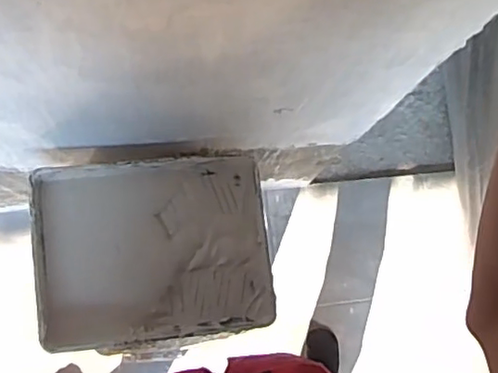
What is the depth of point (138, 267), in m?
0.90
